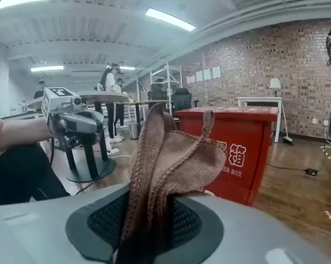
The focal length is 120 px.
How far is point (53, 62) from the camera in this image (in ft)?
9.621

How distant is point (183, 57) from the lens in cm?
332.0

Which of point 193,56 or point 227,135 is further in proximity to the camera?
point 193,56

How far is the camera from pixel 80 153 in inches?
53.16

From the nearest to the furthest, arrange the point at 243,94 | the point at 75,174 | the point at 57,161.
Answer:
the point at 75,174, the point at 57,161, the point at 243,94

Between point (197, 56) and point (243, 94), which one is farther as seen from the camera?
point (197, 56)

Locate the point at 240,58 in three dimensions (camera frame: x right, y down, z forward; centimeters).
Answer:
(168.6, -157.4, 209.4)

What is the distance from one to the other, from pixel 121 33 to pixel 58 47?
6.983 ft

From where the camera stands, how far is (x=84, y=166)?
39.69 inches

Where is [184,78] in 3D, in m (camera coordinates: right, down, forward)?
(0.630, -1.677, 3.454)

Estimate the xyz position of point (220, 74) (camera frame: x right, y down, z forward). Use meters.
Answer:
(1.355, -1.398, 2.565)

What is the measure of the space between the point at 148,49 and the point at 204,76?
2.375 meters

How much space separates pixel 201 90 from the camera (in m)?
3.077

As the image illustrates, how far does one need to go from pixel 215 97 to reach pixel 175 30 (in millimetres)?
2123

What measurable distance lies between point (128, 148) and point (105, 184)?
2.786 ft

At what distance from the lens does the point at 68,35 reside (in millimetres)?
1909

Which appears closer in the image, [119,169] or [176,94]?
[119,169]

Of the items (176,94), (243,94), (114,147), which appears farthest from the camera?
(176,94)

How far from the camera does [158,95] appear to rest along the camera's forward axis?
9.043 feet

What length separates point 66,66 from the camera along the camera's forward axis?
348.0 centimetres

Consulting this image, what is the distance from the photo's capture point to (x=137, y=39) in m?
2.917

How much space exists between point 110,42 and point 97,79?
2.577 meters

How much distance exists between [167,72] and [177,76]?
589 mm
